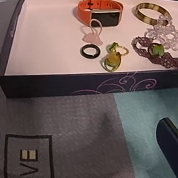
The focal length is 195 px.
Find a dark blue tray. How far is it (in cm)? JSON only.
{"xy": [120, 81], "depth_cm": 17.6}
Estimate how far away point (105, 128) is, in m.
0.16
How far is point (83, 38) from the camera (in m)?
0.24
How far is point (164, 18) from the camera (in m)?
0.27
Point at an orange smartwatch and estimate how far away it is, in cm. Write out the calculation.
Location: (101, 12)
Endpoints: (76, 12), (122, 12)
Size in the image = 122 - 76 = 46 px
Physical size ≈ 6.4 cm
Depth = focal length · physical size / size in the image = 195 · 6.4 / 46 = 27.1 cm
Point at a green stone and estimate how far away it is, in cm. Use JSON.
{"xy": [157, 52], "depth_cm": 22.5}
